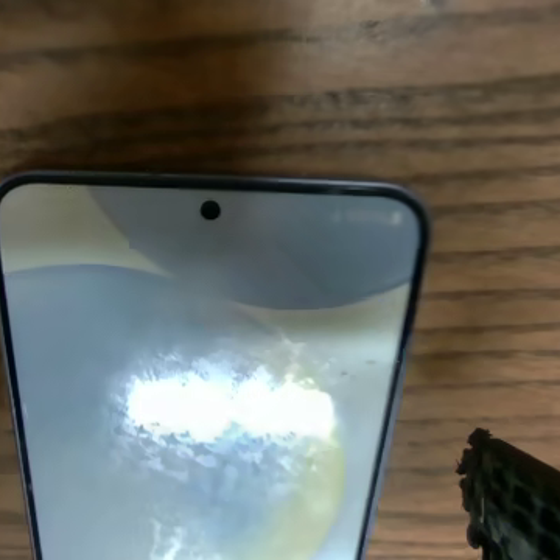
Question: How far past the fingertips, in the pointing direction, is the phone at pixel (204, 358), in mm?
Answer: ~9 millimeters.

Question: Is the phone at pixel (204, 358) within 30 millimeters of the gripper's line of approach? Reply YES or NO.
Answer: YES.

